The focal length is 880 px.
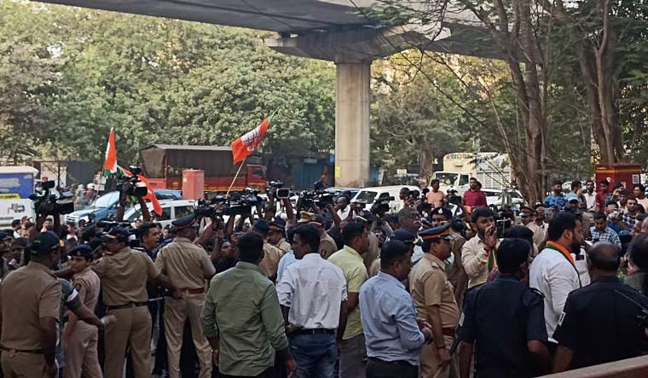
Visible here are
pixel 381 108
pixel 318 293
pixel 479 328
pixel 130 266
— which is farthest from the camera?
pixel 381 108

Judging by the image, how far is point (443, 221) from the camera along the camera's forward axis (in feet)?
34.1

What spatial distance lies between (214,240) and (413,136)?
1470 inches

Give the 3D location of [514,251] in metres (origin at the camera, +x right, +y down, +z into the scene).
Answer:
(1.23, 0.40, 5.66)

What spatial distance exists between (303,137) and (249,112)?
3634mm

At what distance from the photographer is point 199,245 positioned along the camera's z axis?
9414mm

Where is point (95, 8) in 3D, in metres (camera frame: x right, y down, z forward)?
(-7.56, -5.97, 28.98)

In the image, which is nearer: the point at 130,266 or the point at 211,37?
the point at 130,266

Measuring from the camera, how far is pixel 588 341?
532cm

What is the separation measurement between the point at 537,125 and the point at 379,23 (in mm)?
6804

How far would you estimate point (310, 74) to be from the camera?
45875mm

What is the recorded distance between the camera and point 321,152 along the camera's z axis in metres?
49.8

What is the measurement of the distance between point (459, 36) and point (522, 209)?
8414 mm

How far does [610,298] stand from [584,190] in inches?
579

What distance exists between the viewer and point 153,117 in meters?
44.4

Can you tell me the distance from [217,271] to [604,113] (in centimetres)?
1136

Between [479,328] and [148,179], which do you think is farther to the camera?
[148,179]

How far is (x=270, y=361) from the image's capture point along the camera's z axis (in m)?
6.30

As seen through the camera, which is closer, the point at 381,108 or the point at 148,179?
the point at 148,179

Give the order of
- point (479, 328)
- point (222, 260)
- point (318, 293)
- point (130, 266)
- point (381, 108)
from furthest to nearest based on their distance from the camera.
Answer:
point (381, 108) > point (222, 260) > point (130, 266) > point (318, 293) > point (479, 328)

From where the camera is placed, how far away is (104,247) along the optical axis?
8.32 metres

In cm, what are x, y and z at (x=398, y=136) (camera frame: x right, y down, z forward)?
(403, -281, 4738)

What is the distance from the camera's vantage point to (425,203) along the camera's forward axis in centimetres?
1376
